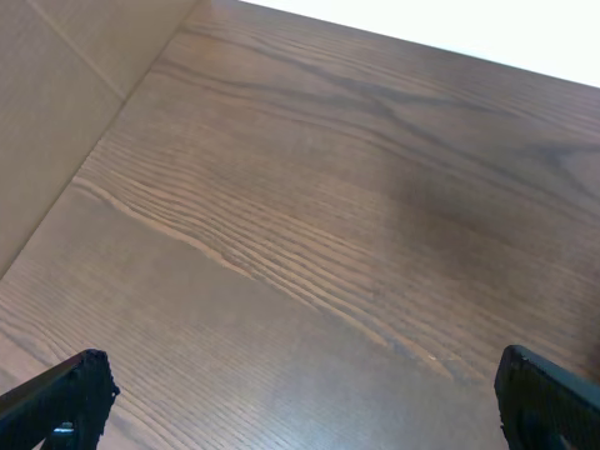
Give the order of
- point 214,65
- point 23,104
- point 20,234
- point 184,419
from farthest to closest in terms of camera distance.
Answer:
point 214,65 → point 20,234 → point 23,104 → point 184,419

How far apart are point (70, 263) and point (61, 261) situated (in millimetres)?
13

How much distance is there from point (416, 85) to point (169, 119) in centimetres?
32.0

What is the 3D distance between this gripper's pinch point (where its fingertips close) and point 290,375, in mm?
321

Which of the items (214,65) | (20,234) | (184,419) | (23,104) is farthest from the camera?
(214,65)

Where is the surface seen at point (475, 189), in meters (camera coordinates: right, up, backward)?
(0.185, 0.038, -0.429)

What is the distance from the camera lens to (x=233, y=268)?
0.447 meters

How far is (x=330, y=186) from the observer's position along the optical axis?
46.1 cm

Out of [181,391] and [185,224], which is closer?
[181,391]

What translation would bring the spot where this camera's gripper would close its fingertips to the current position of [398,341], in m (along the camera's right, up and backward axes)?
(0.096, -0.078, -0.294)

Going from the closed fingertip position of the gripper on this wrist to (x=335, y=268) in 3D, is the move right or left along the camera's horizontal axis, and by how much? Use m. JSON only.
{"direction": "right", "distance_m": 0.039}

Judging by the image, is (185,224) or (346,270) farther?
(185,224)

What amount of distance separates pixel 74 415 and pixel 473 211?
409mm

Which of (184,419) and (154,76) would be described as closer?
(184,419)

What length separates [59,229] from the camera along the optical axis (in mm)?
509

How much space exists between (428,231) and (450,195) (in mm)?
48

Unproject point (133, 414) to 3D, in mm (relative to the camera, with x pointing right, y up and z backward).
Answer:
(-171, -194, -410)

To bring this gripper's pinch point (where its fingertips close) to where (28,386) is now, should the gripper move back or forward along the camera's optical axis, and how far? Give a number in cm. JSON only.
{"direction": "back", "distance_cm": 2.1}

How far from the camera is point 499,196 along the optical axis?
0.422 metres

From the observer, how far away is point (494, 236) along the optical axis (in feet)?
1.338

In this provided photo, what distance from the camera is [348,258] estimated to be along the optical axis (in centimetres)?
42.7

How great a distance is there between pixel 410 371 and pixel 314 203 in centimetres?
20.0

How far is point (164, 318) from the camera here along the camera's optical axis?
0.441 m

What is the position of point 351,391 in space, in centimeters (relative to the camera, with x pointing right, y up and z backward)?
(4.9, -15.7, -38.1)

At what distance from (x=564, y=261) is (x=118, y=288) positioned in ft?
1.542

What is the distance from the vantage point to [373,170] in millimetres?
459

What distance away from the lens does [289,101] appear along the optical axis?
0.514 meters
